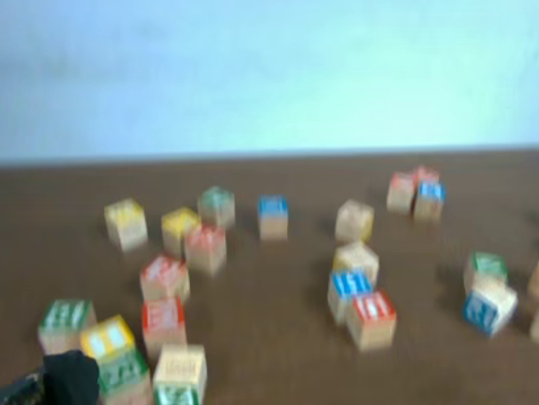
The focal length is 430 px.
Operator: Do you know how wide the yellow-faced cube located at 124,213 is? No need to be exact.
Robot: 4 centimeters
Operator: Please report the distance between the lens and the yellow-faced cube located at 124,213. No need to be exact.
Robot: 44 centimeters
